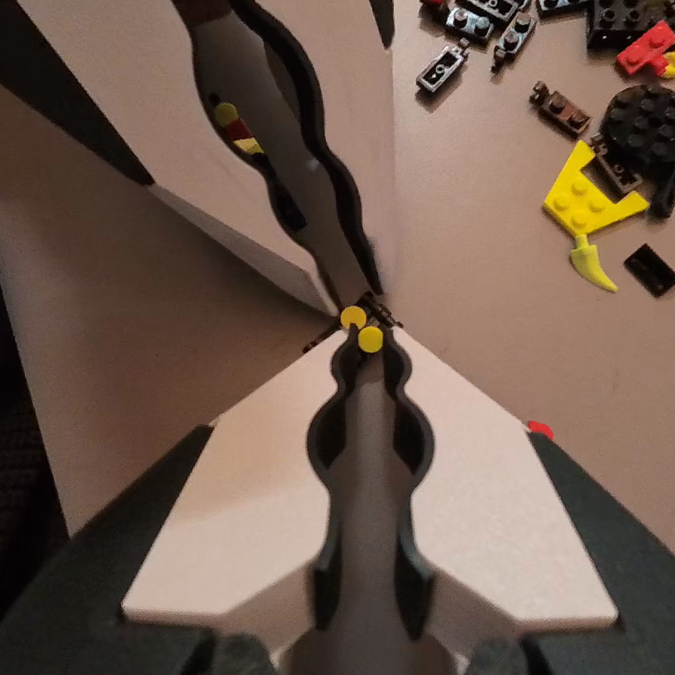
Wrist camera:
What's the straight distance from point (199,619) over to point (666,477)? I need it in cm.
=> 14.5
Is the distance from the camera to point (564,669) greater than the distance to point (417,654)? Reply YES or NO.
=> NO
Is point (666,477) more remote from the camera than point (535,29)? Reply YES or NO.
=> NO
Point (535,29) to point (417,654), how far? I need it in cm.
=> 21.1
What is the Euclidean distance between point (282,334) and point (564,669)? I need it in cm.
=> 12.9
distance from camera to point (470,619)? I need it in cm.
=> 6.4
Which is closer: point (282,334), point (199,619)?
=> point (199,619)
